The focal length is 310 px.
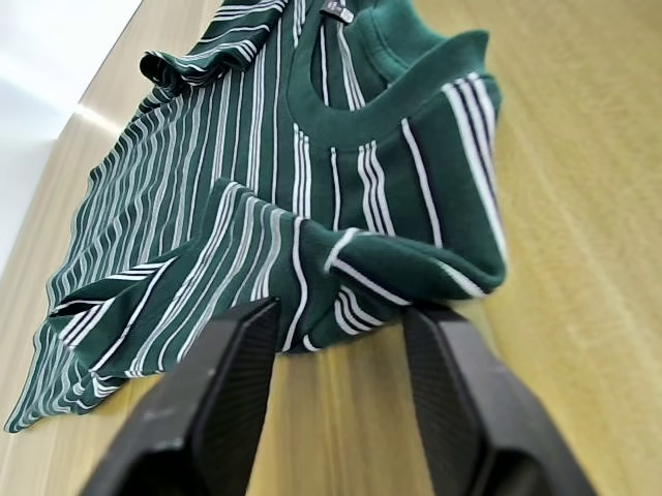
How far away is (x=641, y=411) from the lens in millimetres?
62

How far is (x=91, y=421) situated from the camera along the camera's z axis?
0.649 ft

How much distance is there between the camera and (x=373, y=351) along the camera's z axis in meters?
0.104

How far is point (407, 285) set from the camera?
8.5 cm

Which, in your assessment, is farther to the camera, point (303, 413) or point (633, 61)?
point (303, 413)

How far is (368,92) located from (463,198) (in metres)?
0.072

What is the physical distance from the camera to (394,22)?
132mm

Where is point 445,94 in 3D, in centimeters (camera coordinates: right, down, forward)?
(3.4, -5.4, 9.6)

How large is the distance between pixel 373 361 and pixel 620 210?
0.251ft

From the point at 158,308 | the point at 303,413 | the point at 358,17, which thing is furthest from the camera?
the point at 158,308

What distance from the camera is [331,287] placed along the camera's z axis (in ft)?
0.340

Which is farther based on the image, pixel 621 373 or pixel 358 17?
pixel 358 17

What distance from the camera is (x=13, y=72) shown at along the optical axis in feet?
2.276

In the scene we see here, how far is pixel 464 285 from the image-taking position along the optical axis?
8.0cm

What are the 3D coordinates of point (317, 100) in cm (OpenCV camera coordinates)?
(-0.8, -8.4, 15.6)

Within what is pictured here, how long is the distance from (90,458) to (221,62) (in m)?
0.291

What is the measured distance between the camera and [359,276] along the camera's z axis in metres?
0.090

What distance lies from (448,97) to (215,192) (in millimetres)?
134

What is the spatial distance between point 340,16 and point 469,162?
0.412 ft

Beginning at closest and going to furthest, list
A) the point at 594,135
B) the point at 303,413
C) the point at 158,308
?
the point at 594,135, the point at 303,413, the point at 158,308

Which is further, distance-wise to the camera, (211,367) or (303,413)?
(303,413)

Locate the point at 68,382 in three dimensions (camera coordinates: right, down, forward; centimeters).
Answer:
(-18.3, 7.8, 21.6)

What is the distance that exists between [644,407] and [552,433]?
0.104ft
